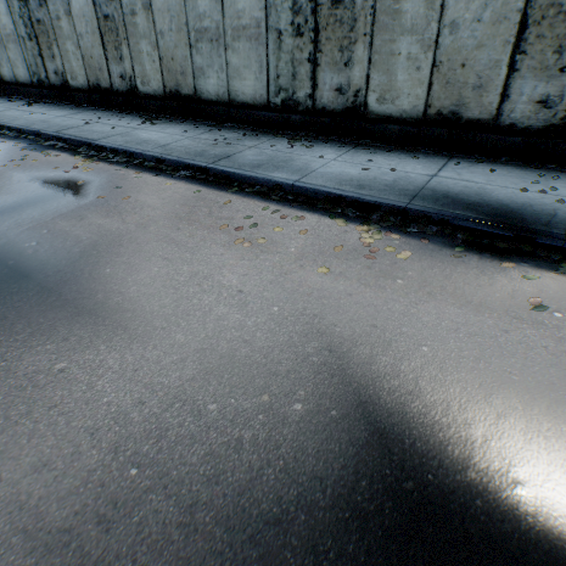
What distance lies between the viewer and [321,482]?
2536mm

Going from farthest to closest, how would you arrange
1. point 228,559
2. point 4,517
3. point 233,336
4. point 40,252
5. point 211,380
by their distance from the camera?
point 40,252 → point 233,336 → point 211,380 → point 4,517 → point 228,559

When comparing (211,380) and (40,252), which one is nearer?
(211,380)

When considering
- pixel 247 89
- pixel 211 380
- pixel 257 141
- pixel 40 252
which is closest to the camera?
pixel 211 380

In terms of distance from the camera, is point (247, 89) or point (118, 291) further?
point (247, 89)

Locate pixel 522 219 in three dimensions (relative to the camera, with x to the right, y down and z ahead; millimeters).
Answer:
(3082, -831, 5147)

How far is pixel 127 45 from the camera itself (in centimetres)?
1067

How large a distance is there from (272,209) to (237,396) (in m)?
3.53

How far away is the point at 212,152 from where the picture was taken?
26.0ft

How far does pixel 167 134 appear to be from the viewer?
30.5 ft

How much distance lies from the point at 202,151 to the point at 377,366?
20.8 feet

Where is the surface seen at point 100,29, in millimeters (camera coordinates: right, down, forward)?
(-5461, -7568, 10926)

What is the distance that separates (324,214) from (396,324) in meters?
2.52

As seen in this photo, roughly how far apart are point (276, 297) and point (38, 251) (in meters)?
3.31

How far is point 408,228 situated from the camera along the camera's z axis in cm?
541

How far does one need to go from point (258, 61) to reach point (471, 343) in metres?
8.06

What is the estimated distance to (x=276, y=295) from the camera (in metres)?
4.15

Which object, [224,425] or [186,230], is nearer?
[224,425]

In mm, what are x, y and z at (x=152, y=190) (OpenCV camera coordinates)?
(-2320, -1650, 6715)

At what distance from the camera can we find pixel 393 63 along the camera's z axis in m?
7.36

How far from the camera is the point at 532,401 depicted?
10.0 feet

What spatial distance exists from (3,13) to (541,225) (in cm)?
1804

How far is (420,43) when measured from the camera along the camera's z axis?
696 cm
